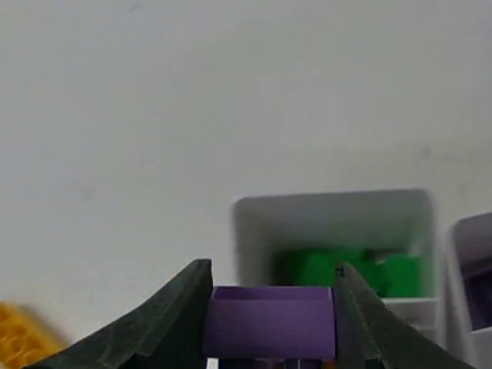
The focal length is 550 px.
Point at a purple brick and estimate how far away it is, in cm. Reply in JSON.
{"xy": [269, 316], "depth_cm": 13.2}
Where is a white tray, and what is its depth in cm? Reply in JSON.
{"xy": [330, 205], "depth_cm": 27.7}
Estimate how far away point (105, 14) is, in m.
0.47
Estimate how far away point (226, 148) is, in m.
0.41
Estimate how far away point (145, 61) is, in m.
0.45
